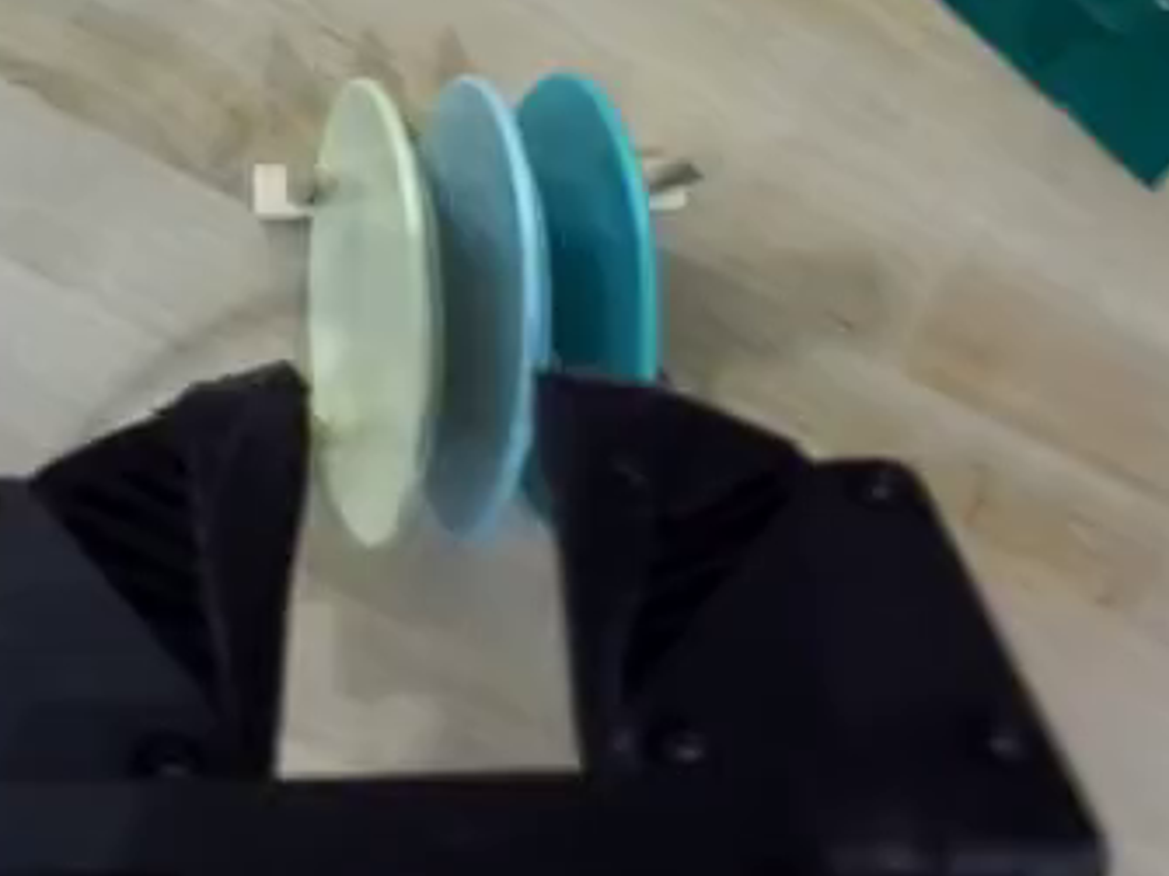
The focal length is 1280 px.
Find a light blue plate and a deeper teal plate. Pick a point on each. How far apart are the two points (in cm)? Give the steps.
Light blue plate: at (472, 144), depth: about 29.5 cm
Deeper teal plate: at (581, 148), depth: about 28.5 cm
Offset in the image plane: about 2.4 cm
Depth offset = 29.5 - 28.5 = 1.0 cm
Distance = sqrt(offset in the image plane^2 + depth offset^2) = sqrt(2.4^2 + 1.0^2) = 2.6 cm
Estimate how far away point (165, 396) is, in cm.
37.4
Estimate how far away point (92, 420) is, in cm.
37.2
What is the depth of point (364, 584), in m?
0.380
